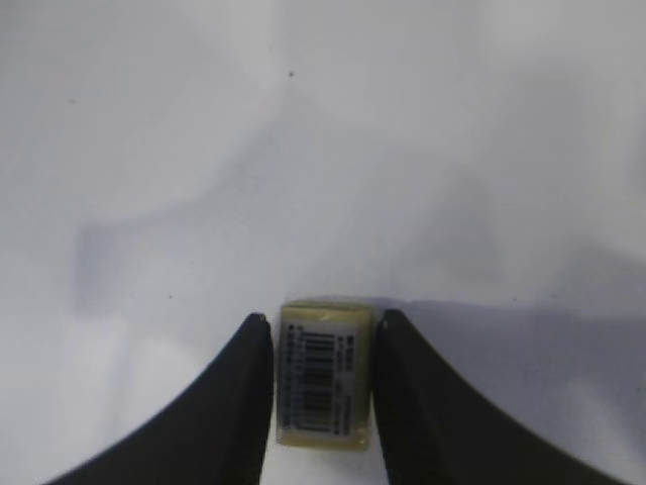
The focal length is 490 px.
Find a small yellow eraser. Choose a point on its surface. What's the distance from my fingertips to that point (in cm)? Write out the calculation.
Where the fingertips would meet: pixel (320, 326), depth ≈ 12.1 cm
Small yellow eraser: pixel (324, 344), depth ≈ 10.6 cm
Ahead = object depth - fingertip depth = 10.6 - 12.1 = -1.5 cm
Right of the fingertips ≈ 0.1 cm
Down from the fingertips ≈ 0.0 cm
Straight-line distance = √(ahead² + right² + down²) = √((-1.5)² + 0.1² + 0.0²) = 1.5 cm
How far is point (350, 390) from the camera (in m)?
0.10
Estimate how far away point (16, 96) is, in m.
0.14
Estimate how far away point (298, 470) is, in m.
0.12
